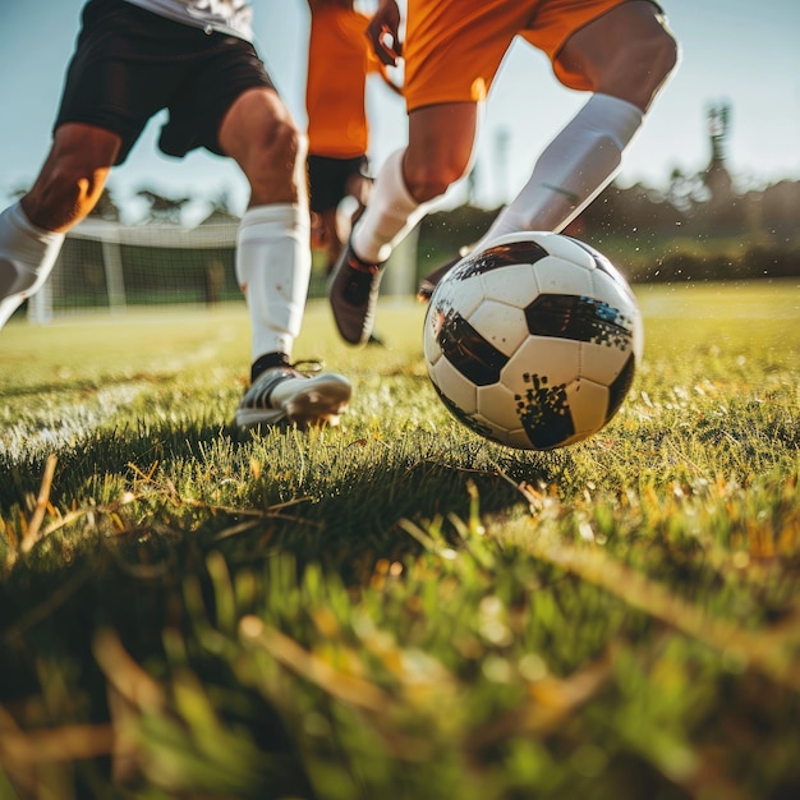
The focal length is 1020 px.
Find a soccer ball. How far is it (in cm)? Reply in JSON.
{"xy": [533, 341], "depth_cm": 104.1}
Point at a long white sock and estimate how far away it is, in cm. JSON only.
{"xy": [571, 168], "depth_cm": 137.4}
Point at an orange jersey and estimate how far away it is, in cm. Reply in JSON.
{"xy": [338, 82], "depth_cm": 270.7}
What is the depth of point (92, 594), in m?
0.79
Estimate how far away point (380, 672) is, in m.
0.70
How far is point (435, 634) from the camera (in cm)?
72.2
